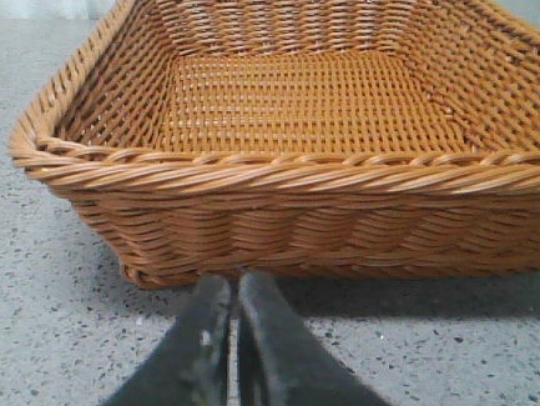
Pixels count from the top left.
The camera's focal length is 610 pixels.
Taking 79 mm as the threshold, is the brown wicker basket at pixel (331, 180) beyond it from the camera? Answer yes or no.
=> Yes
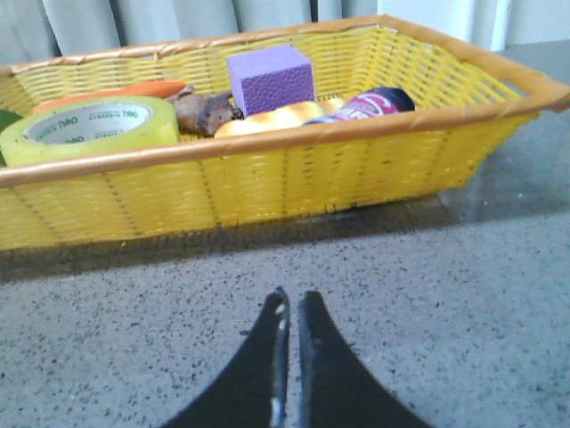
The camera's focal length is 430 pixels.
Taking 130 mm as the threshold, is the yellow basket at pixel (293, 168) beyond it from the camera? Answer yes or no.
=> Yes
